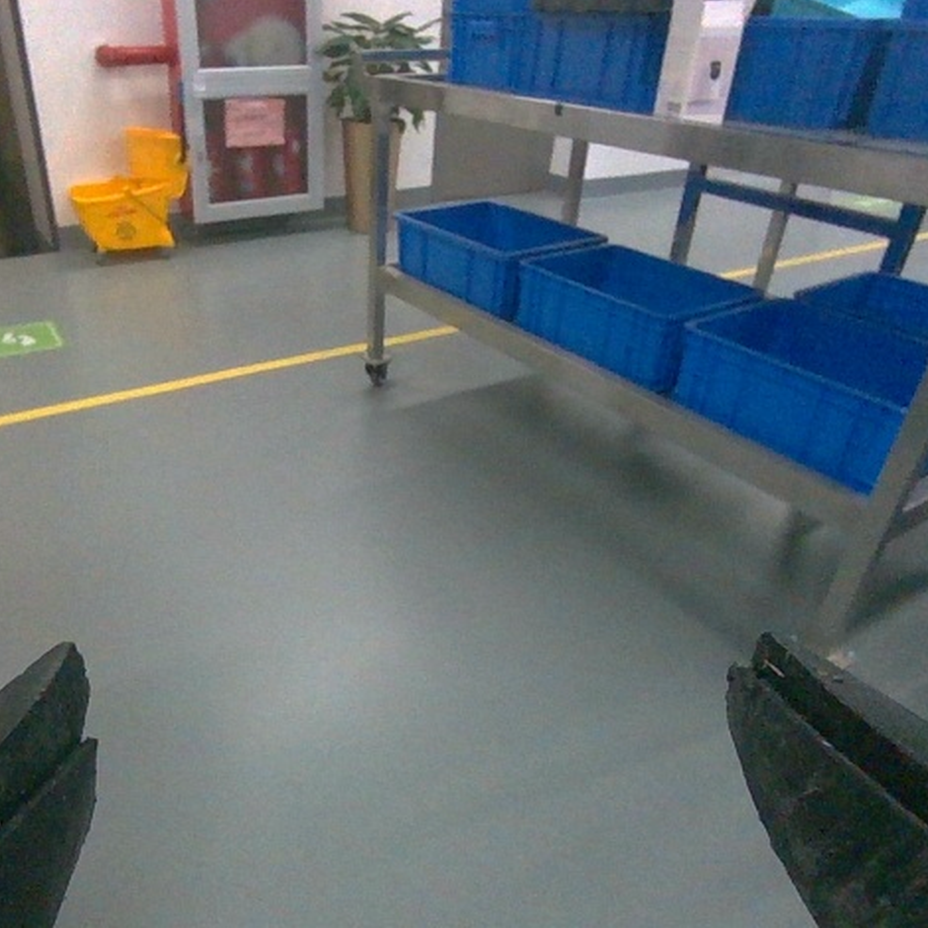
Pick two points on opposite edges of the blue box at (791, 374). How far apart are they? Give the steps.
Actual span ≈ 40.0 cm
Endpoints: (687, 330), (901, 421)
Span in the image = √((901 - 687)² + (421 - 330)²) = 233 px
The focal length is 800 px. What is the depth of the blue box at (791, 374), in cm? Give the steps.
Distance = focal length × actual span / span in the image = 800 × 40.0 / 233 = 137.3 cm
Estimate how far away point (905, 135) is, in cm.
133.8
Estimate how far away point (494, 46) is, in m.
1.927
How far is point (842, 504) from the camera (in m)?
1.298
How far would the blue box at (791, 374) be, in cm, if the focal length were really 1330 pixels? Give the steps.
Distance = focal length × actual span / span in the image = 1330 × 40.0 / 233 = 228.3 cm
